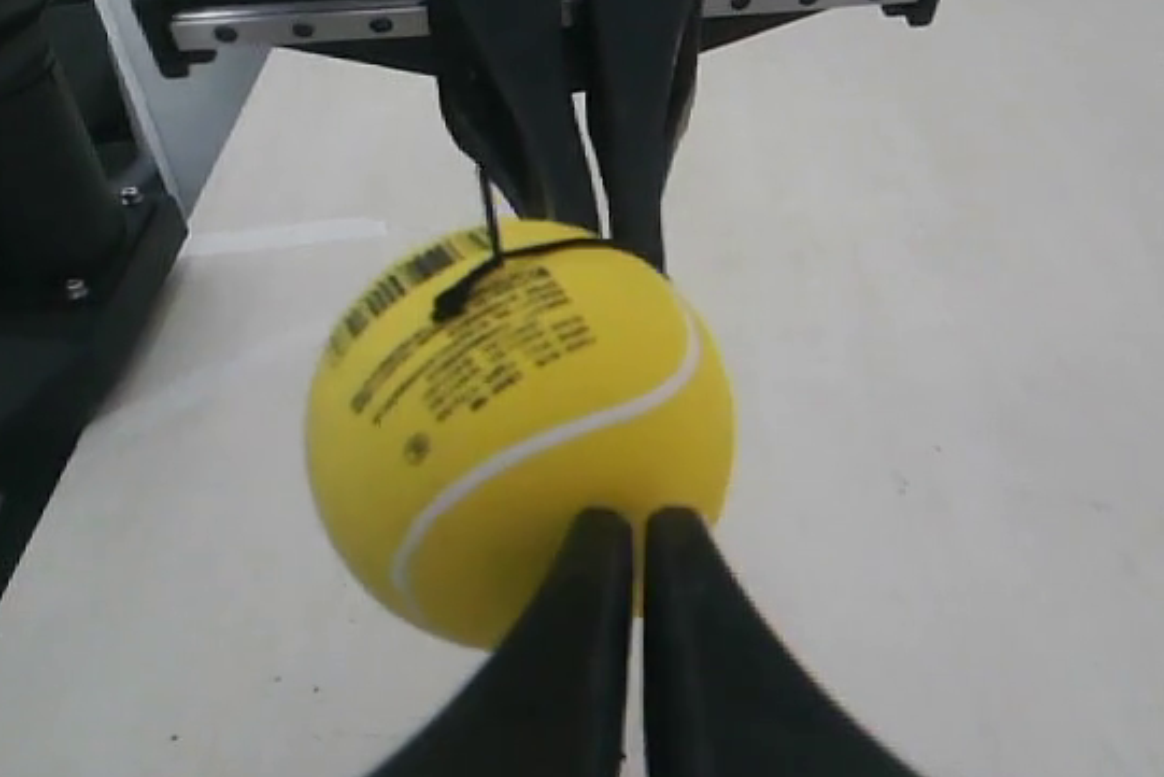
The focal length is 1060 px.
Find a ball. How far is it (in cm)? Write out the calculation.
Location: (566, 394)
Edges: (324, 522), (693, 314)
Span in the image = sqrt((693 - 324)**2 + (522 - 314)**2) = 424 px
Actual span ~ 4.9 cm
Distance from the camera = focal length * actual span / span in the image = 1060 * 4.9 / 424 = 12.2 cm
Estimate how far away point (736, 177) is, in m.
0.554
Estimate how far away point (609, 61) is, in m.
0.182
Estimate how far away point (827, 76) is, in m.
0.636
